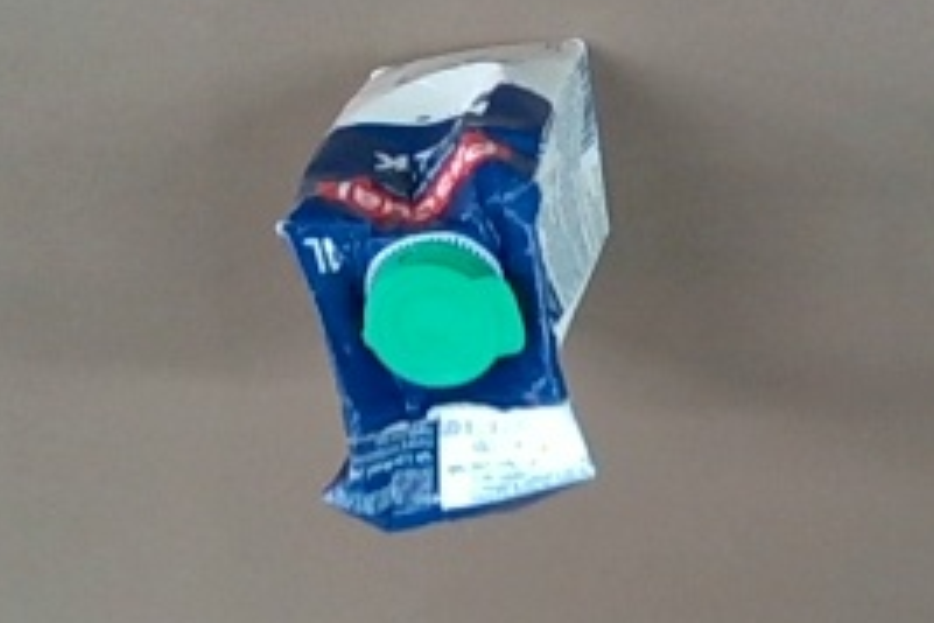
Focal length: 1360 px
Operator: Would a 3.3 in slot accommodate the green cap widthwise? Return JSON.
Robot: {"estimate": true}
